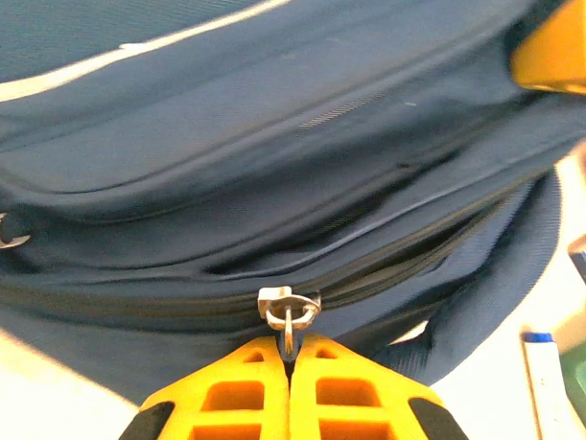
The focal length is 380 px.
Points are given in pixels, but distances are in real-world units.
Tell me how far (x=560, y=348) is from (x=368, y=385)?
0.691 ft

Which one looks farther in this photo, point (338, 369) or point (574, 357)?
point (574, 357)

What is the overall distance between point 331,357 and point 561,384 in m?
0.198

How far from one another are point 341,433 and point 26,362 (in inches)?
6.40

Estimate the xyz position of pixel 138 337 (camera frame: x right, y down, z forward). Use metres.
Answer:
(-0.052, 0.040, 0.126)

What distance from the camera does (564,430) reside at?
204mm

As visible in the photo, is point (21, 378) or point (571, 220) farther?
point (571, 220)

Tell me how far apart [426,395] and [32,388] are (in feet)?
0.560

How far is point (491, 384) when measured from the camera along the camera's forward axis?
0.203 metres

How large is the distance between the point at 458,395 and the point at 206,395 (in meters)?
0.177

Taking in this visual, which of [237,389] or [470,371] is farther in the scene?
[470,371]

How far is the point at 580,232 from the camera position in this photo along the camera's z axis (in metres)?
0.241

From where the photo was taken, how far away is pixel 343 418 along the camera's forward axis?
59mm

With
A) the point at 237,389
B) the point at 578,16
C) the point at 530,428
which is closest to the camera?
the point at 237,389

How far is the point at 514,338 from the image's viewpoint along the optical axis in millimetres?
213

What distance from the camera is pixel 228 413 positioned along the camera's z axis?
6.0 cm

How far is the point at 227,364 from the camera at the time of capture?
0.077 meters

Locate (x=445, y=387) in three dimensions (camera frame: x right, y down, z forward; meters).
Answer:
(0.080, 0.088, 0.198)

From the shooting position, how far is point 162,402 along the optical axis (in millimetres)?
63

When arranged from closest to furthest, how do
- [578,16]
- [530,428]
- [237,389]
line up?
[237,389], [578,16], [530,428]

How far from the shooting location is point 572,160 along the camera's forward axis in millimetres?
254

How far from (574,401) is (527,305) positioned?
0.054 meters

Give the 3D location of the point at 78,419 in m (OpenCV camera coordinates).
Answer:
(-0.093, 0.087, 0.160)
